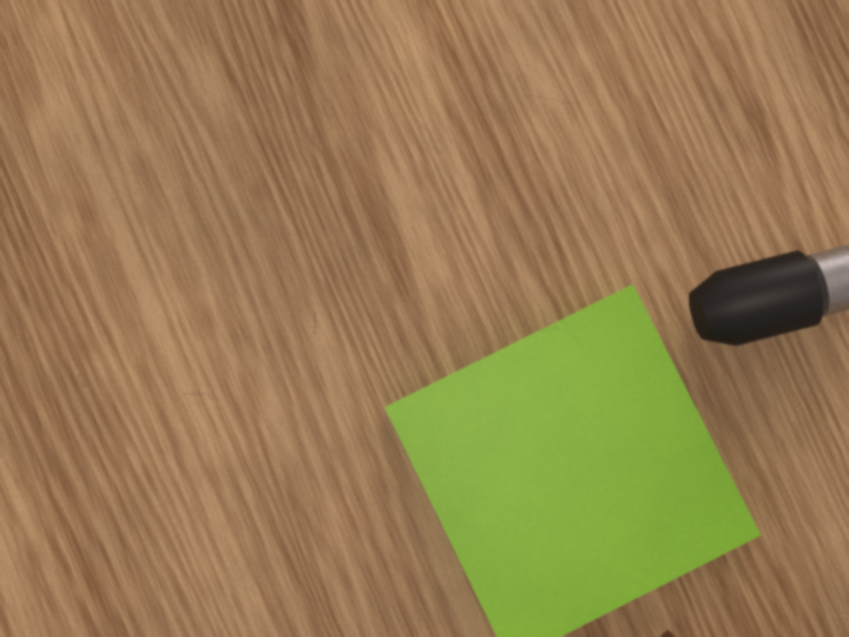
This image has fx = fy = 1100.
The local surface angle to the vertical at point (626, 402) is 90 degrees.
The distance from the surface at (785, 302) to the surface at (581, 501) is 0.065 m.
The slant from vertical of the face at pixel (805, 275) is 73 degrees.
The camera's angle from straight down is 4 degrees.
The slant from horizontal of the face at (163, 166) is 0 degrees.
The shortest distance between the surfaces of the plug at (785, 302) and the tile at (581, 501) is 0.009 m.
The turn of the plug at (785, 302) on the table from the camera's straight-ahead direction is 74 degrees.
